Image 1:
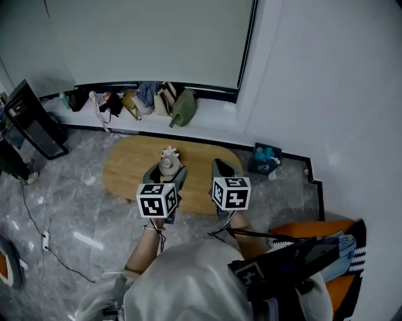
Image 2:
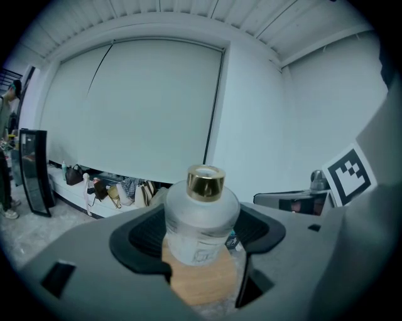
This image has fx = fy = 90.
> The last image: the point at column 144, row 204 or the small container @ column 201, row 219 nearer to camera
the small container @ column 201, row 219
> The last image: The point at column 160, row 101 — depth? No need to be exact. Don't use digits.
thirty-five inches
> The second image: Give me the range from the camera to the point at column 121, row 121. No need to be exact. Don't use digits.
thirty-two inches
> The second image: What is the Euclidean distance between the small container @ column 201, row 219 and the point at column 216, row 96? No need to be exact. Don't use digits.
fifty inches
